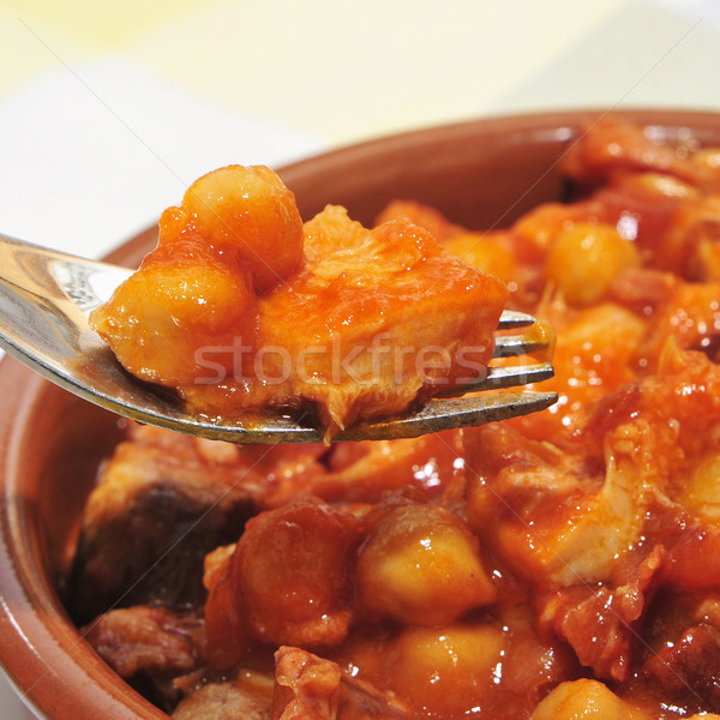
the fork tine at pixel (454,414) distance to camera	14 cm
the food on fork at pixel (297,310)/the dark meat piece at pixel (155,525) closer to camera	The food on fork
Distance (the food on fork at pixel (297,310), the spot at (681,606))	5 cm
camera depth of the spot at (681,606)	14 cm
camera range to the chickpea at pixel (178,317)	13 cm
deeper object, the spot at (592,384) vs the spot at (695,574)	The spot at (592,384)
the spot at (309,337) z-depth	13 cm
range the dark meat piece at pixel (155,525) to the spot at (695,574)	7 cm
